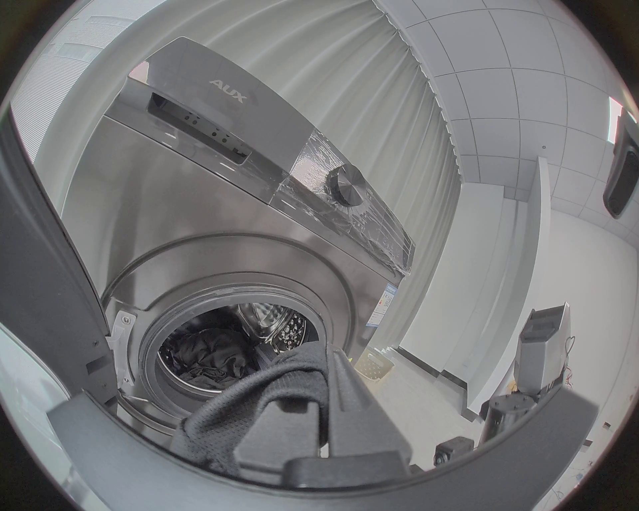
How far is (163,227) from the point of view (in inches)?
5.21

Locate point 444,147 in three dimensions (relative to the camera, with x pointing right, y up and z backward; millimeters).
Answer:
(1532, 1304, -1609)

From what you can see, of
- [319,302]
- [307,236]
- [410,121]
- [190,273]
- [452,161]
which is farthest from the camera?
[452,161]

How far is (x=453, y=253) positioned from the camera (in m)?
2.075

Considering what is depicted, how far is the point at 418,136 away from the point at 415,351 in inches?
96.34

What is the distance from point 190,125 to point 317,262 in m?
0.229

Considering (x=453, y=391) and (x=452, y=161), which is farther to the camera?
(x=452, y=161)

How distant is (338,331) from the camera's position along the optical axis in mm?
337

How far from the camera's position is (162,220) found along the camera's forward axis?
0.130 m

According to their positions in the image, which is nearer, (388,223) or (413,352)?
(388,223)

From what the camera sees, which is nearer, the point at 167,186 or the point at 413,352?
the point at 167,186

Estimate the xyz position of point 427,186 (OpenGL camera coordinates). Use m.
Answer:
(1.059, 0.663, -1.459)

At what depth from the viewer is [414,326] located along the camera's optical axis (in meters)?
2.043

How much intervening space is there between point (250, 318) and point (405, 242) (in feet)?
1.680

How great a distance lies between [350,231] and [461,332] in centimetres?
244.7

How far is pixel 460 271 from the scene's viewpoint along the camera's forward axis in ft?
6.350

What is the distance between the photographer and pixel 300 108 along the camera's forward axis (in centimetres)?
64.0

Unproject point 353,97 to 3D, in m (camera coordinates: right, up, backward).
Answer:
(0.197, 0.884, -0.756)

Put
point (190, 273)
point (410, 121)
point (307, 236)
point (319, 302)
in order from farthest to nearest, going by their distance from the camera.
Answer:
point (410, 121), point (319, 302), point (307, 236), point (190, 273)

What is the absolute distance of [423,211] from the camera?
1.503 metres

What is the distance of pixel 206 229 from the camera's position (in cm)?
15.8

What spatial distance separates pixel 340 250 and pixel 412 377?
79.16 inches

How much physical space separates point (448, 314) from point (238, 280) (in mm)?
2524
